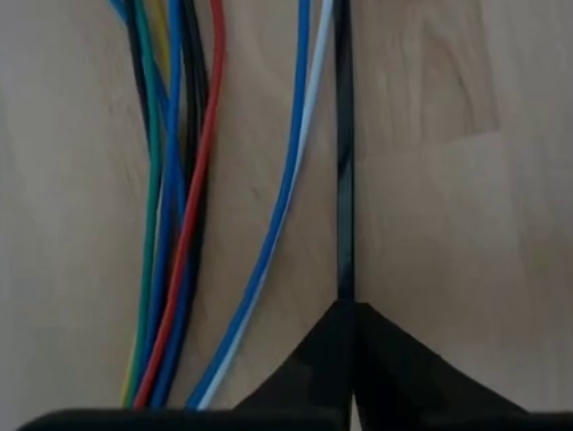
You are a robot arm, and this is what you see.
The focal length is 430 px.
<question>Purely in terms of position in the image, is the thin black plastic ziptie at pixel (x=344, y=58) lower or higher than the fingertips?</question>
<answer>Higher.</answer>
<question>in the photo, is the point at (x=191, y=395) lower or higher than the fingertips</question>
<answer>Lower.</answer>
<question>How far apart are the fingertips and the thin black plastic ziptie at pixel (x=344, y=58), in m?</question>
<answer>~0.065 metres.</answer>
